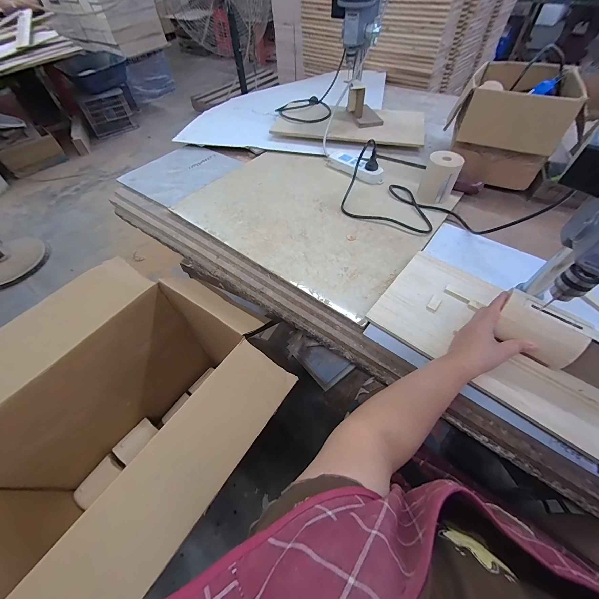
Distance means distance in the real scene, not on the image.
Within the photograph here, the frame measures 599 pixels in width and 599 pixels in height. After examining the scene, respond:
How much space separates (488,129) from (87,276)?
0.961 m

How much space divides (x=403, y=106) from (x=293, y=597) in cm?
135.1

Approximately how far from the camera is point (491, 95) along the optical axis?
1.935ft

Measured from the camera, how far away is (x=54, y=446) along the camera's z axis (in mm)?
564

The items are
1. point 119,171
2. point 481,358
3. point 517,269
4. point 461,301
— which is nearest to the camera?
point 481,358

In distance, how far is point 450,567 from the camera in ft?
0.517

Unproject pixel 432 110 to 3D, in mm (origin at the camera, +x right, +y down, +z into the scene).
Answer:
(495, -702, 1004)

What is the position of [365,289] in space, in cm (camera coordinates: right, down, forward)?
(13.3, -1.9, 54.4)

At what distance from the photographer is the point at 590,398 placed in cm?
37.0

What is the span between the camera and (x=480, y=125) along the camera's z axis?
0.636 m

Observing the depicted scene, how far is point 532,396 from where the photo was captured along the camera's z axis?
15.20 inches

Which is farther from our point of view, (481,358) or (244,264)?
(244,264)

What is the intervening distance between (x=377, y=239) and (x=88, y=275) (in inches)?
25.26

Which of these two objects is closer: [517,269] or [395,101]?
[517,269]

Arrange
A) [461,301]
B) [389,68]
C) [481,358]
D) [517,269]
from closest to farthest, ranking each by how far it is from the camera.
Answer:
[481,358]
[461,301]
[517,269]
[389,68]

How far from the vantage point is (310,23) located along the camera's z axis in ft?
4.405

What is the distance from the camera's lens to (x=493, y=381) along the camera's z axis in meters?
0.399

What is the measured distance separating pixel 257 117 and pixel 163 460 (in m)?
1.098

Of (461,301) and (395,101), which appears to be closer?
(461,301)

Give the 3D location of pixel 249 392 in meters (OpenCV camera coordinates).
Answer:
(-0.086, 0.159, 0.464)

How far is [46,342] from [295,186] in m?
0.672

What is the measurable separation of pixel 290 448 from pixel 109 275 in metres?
0.803

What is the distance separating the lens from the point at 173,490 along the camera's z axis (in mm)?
390
